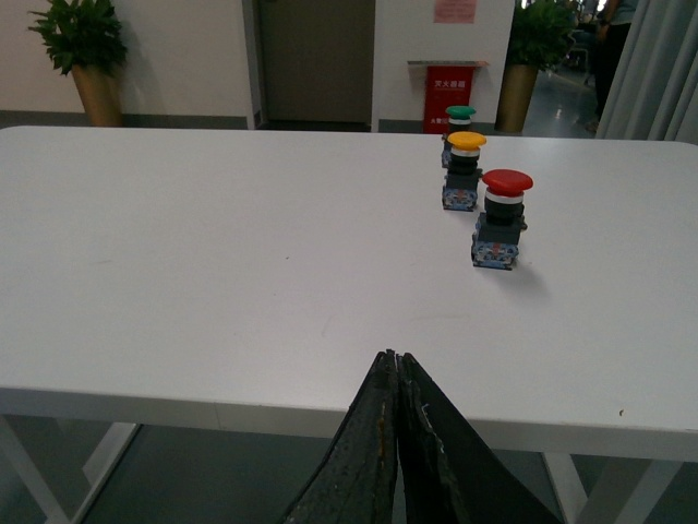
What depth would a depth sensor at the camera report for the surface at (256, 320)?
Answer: Approximately 12.3 inches.
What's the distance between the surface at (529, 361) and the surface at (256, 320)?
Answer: Approximately 7.4 inches.
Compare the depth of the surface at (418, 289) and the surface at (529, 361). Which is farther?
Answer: The surface at (418, 289).
